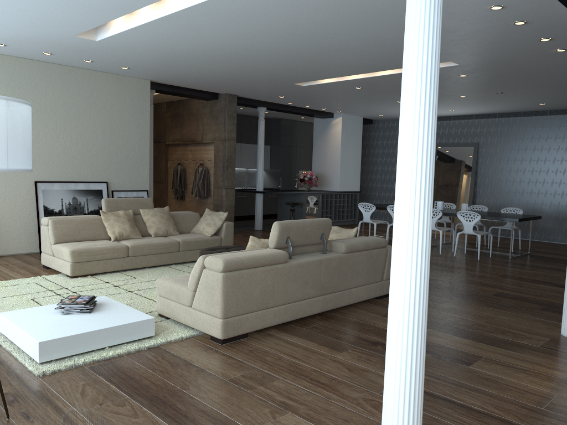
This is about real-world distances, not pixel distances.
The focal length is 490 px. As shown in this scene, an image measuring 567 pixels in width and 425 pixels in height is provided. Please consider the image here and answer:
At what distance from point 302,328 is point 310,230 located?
0.97 m

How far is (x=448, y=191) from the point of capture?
12.7 metres

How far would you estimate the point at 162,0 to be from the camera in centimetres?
518

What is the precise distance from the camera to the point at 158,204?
12242 mm

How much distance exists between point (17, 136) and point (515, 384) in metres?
3.44

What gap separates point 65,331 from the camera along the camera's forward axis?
3592mm

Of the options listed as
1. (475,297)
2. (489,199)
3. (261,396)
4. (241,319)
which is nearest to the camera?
(261,396)

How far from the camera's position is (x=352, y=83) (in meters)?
8.68

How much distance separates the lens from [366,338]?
422cm

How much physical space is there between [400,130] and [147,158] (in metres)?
7.45

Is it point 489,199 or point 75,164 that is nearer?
point 75,164

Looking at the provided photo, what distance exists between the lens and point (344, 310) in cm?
505

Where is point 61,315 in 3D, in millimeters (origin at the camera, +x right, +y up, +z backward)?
(-1794, -835, -3972)

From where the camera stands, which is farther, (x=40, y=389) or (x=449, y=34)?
(x=449, y=34)

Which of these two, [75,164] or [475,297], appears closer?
[475,297]

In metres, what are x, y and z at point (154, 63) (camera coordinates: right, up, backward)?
(-1.98, 2.28, -7.51)

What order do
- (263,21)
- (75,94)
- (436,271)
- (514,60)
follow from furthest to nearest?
(75,94), (436,271), (514,60), (263,21)

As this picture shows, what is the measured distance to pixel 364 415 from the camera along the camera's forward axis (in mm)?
2870

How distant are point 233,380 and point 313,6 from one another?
3.47 metres

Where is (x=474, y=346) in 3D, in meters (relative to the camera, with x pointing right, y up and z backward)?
(1.60, -1.12, -4.11)

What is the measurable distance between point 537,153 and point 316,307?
8.90m

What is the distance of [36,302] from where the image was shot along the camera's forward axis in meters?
4.91

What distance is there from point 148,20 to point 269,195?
927cm
